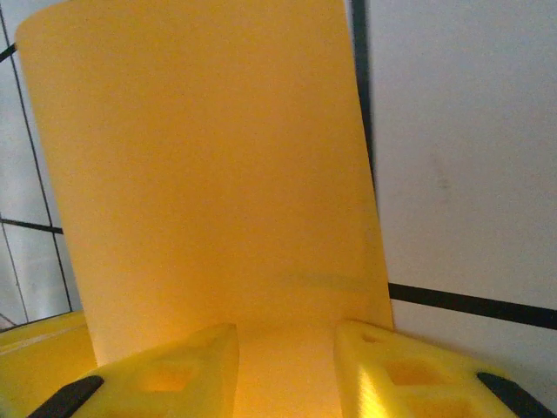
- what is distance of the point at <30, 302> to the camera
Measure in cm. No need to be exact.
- roughly 27cm
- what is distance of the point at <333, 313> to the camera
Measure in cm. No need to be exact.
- roughly 9cm
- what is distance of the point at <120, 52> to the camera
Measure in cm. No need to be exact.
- roughly 10cm
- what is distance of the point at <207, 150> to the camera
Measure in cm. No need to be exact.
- roughly 10cm
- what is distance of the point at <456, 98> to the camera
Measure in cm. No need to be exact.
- roughly 7cm
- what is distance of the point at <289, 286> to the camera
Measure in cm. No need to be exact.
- roughly 10cm
